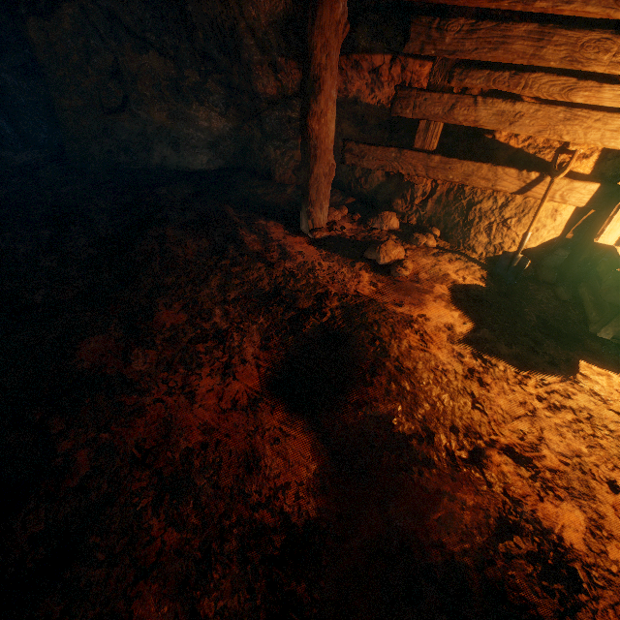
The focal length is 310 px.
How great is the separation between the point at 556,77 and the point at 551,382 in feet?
8.16

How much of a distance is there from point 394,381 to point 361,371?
26 cm

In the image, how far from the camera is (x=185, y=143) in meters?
4.79

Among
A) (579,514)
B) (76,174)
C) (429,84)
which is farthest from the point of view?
(76,174)

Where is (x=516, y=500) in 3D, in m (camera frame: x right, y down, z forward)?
(1.25, 1.15, 1.87)

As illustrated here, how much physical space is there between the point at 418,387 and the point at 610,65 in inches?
114

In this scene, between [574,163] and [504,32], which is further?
[574,163]

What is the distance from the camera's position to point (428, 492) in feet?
6.29

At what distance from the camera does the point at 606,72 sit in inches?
95.6

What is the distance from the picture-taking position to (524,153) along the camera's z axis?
319 cm

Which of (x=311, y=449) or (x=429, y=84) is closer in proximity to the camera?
(x=311, y=449)

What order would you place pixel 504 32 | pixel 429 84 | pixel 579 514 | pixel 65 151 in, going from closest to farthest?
pixel 579 514 → pixel 504 32 → pixel 429 84 → pixel 65 151

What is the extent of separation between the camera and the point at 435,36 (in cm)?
260

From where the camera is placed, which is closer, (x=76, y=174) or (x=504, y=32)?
(x=504, y=32)

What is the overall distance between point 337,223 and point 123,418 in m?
3.29

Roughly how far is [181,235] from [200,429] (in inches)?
90.4

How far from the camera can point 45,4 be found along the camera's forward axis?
3.78 metres

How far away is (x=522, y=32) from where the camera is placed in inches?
95.3

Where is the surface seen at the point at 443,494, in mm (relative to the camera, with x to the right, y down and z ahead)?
(818, 1133, 1903)

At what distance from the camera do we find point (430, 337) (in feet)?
8.84

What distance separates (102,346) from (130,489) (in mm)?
1204

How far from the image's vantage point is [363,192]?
14.5 feet

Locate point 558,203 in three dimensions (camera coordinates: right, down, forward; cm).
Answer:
(253, -108, 316)
